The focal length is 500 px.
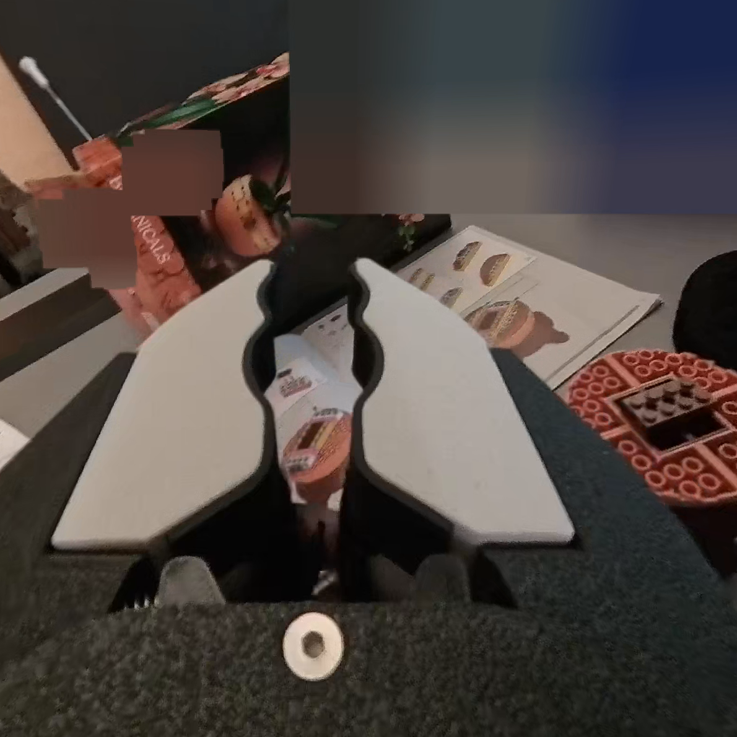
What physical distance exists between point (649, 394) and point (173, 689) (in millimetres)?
236

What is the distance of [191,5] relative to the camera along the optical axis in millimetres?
353

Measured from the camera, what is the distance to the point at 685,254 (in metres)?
0.39

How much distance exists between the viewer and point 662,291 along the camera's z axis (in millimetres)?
367

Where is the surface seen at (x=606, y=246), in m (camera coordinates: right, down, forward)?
(0.186, -0.101, 0.410)

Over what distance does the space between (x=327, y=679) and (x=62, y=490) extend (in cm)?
4.4

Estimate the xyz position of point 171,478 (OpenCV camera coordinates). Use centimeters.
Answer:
(-2.9, 1.5, 7.2)

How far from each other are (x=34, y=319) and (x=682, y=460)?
23.93 inches

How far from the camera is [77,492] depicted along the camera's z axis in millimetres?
69

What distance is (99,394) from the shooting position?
82 millimetres

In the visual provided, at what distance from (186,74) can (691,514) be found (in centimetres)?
43.5

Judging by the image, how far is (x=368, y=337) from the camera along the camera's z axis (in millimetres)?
99

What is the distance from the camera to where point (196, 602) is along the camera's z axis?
0.193 feet

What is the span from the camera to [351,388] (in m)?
0.36

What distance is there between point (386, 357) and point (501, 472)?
0.03m

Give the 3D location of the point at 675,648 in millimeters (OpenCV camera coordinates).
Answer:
(31, 28, 61)

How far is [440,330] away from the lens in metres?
0.10
